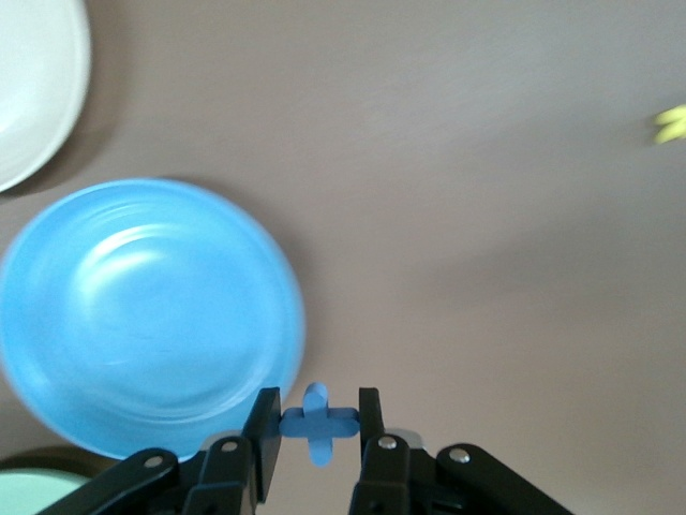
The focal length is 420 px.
Prompt: From where this photo was taken, how far away is the spot at (x=477, y=34)?
Response: about 28.1 cm

Prompt: Verify: the spot at (x=207, y=453) has smaller depth from the camera than the blue plus near (x=316, y=422).
Response: yes

Prompt: Find the distance between the spot at (x=414, y=119) and the camera.
Response: about 28.8 cm

Prompt: what's the real distance the spot at (x=204, y=138) to the blue plus near (x=316, y=422)
Response: about 21.1 cm

Prompt: I want to know how far the spot at (x=492, y=290) is from the camera.
Response: about 31.5 cm

Prompt: What's the range from the camera to the spot at (x=409, y=296)?
Response: about 31.1 cm

Prompt: 14 cm — is the spot at (x=166, y=218) closer than that to the camera?
Response: no

Prompt: Measure the straight-line distance from the spot at (x=414, y=119) to the spot at (x=207, y=453).
Response: about 24.6 cm

